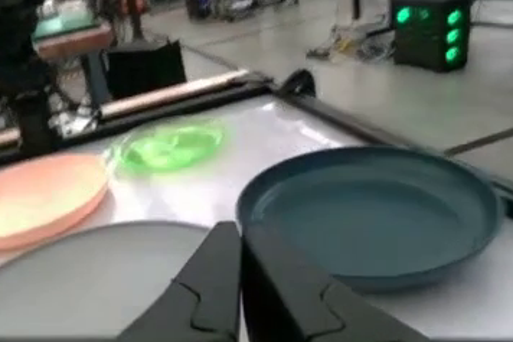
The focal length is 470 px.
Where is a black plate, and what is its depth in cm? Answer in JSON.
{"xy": [372, 215], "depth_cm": 40.0}
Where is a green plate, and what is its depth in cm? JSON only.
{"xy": [167, 143], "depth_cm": 62.9}
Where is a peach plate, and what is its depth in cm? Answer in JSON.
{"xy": [25, 196], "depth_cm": 57.4}
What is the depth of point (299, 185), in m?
0.44
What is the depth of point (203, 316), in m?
0.06
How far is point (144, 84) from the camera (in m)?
2.74
